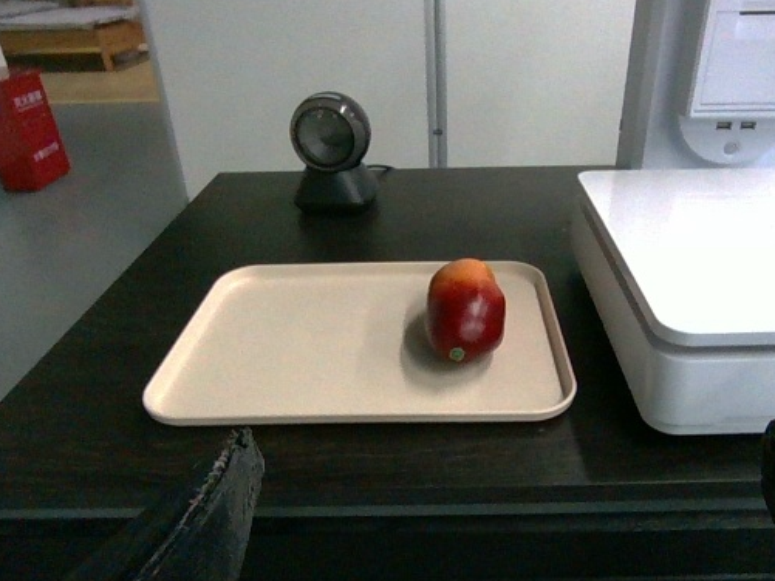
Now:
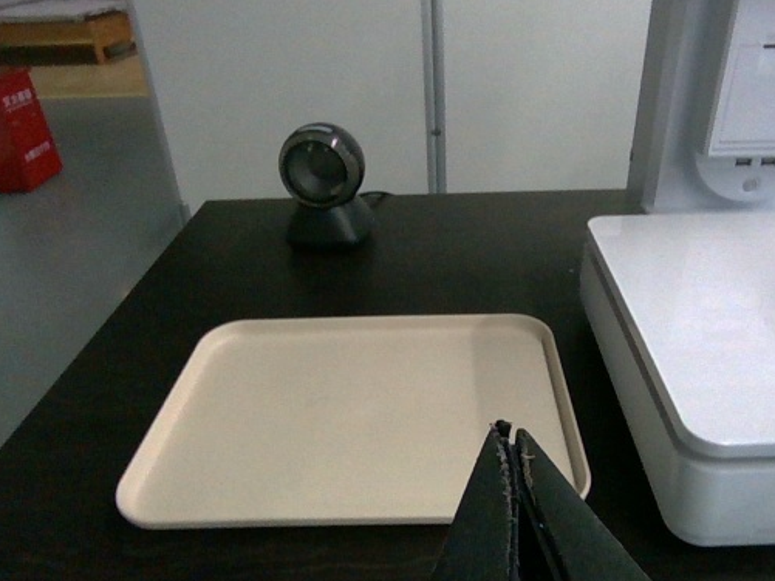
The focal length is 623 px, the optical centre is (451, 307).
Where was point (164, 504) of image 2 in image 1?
[187, 406]
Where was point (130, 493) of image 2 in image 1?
[156, 398]
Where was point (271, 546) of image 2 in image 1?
[284, 440]
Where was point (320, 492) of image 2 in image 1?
[329, 399]
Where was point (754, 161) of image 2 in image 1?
[733, 125]
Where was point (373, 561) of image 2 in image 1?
[377, 452]
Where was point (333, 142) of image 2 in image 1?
[342, 109]
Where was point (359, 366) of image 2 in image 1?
[365, 303]
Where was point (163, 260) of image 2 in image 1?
[179, 220]
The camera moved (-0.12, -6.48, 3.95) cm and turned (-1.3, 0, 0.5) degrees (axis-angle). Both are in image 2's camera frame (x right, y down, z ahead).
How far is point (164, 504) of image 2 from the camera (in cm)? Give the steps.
Match in image 1: (187, 406)
Lens distortion: small
With the camera's turn undone = (187, 406) rotated by (1.3, 0, -0.5) degrees = (189, 394)
Parallax in y = 394 - 504 = -110 px
Pixels from centre = 394 - 307 = 87 px
Depth = (focal length × move down - pixels from centre × move ahead) / parallax = (623 × (-6.48) - 87 × 3.95) / (-110) = (-4037.04 - 343.65) / (-110) = -4380.69 / (-110) = 39.8 cm
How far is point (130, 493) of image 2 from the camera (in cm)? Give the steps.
Match in image 1: (156, 398)
Lens distortion: small
With the camera's turn undone = (156, 398) rotated by (1.3, 0, -0.5) degrees = (158, 386)
Parallax in y = 386 - 493 = -107 px
Pixels from centre = 386 - 307 = 79 px
Depth = (focal length × move down - pixels from centre × move ahead) / parallax = (623 × (-6.48) - 79 × 3.95) / (-107) = (-4037.04 - 312.05) / (-107) = -4349.09 / (-107) = 40.6 cm
